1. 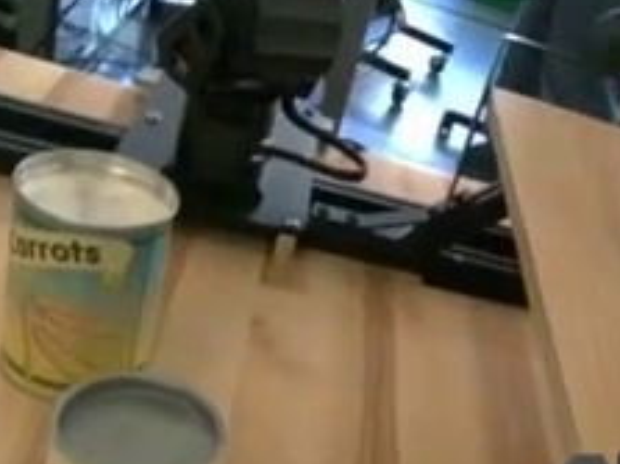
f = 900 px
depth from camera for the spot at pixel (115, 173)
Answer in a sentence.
The distance from the camera to the spot at pixel (115, 173) is 451 mm.
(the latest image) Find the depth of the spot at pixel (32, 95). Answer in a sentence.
The range from the camera to the spot at pixel (32, 95) is 715 mm.
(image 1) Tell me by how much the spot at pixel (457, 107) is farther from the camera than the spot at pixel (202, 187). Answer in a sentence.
Along the optical axis, the spot at pixel (457, 107) is offset behind the spot at pixel (202, 187) by 2633 mm.
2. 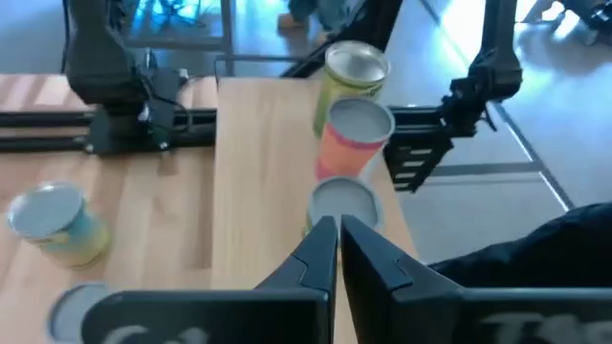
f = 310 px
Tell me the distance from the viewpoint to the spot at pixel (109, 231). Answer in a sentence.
The camera is separated from the spot at pixel (109, 231) by 417 mm.
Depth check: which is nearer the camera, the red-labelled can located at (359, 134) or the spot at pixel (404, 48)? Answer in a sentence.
The nearer to the camera, of the red-labelled can located at (359, 134) and the spot at pixel (404, 48), is the red-labelled can located at (359, 134).
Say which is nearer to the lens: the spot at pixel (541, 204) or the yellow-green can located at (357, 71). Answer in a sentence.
Between the spot at pixel (541, 204) and the yellow-green can located at (357, 71), the one closer to the camera is the yellow-green can located at (357, 71).
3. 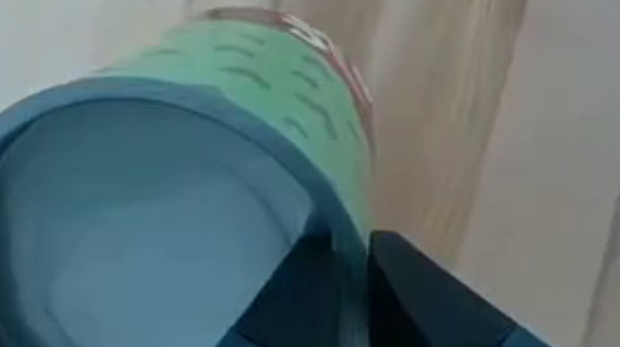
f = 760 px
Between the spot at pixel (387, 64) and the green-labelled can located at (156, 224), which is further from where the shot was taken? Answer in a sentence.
Ranking the green-labelled can located at (156, 224) and the spot at pixel (387, 64) by depth, the farther comes out as the spot at pixel (387, 64).
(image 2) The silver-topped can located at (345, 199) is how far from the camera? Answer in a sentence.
Relative to the camera, the silver-topped can located at (345, 199) sits at a depth of 264 mm.
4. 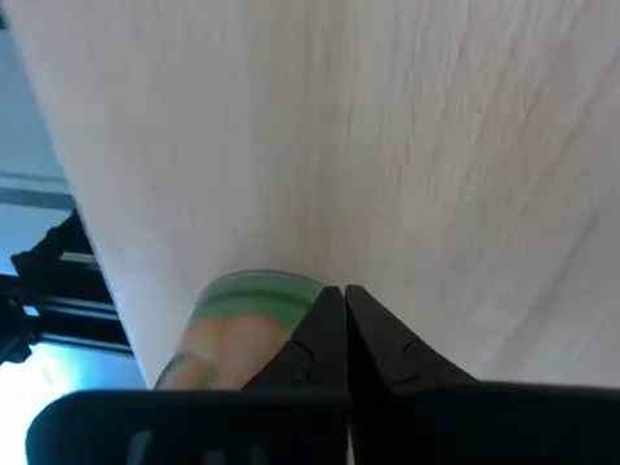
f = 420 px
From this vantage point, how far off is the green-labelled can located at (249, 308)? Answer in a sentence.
The green-labelled can located at (249, 308) has a depth from the camera of 119 mm.
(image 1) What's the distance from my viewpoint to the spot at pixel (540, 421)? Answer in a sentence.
The spot at pixel (540, 421) is at a depth of 519 mm.
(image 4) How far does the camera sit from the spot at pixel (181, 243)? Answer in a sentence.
The spot at pixel (181, 243) sits 123 mm from the camera.
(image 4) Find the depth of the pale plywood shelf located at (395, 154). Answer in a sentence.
From where the picture was taken, the pale plywood shelf located at (395, 154) is about 99 mm away.
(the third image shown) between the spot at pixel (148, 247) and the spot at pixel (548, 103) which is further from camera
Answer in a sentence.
Given the spot at pixel (148, 247) and the spot at pixel (548, 103), the farther one from the lens is the spot at pixel (548, 103).
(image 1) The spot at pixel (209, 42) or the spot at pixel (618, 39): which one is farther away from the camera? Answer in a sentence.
From the camera's viewpoint, the farther of the spot at pixel (209, 42) and the spot at pixel (618, 39) is the spot at pixel (209, 42).
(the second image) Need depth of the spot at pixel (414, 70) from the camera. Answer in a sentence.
From the look of it, the spot at pixel (414, 70) is 2110 mm from the camera.
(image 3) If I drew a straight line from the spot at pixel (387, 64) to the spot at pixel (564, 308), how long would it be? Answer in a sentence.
The vector from the spot at pixel (387, 64) to the spot at pixel (564, 308) has a length of 93 mm.
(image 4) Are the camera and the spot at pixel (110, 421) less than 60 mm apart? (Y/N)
Y.
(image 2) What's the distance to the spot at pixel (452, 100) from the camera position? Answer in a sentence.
The estimated depth of the spot at pixel (452, 100) from the camera is 590 mm.
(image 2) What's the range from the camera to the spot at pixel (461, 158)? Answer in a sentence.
The depth of the spot at pixel (461, 158) is 1662 mm.
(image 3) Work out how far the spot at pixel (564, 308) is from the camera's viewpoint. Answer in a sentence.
The spot at pixel (564, 308) has a depth from the camera of 237 mm.
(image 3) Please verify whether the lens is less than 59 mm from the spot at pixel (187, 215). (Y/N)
N.
